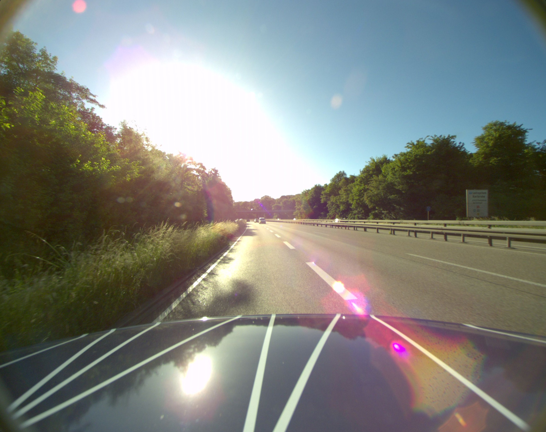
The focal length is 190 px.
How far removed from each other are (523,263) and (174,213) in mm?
16982

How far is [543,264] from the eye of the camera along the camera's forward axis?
5.72 metres

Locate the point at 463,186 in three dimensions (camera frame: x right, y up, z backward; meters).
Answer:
(27.22, 4.49, -27.55)

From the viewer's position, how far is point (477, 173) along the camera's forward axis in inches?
1187

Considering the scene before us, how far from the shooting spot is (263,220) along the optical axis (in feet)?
183

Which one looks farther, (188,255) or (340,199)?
(340,199)

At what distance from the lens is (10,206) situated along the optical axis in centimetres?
517

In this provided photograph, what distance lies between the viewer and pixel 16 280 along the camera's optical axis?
4.63 metres

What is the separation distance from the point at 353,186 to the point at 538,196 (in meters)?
34.5

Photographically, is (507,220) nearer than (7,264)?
No

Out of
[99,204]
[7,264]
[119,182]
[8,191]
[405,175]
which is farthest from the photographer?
[405,175]

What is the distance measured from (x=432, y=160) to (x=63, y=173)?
40.3 meters

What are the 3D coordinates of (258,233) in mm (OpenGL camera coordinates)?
(-1791, -1668, -21478)

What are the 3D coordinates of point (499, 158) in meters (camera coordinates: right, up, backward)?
(34.81, 9.23, -29.62)

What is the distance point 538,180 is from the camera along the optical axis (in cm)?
2623

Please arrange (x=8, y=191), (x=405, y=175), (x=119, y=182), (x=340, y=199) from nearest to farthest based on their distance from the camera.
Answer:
(x=8, y=191), (x=119, y=182), (x=405, y=175), (x=340, y=199)

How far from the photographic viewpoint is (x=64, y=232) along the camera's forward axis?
6026 millimetres

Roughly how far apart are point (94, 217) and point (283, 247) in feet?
28.7

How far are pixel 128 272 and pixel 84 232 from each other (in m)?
6.58

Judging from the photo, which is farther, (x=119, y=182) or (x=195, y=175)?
(x=195, y=175)

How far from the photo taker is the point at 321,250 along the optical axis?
9.52 m

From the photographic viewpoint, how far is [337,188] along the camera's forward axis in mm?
65760

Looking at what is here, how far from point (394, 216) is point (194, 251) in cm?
3821
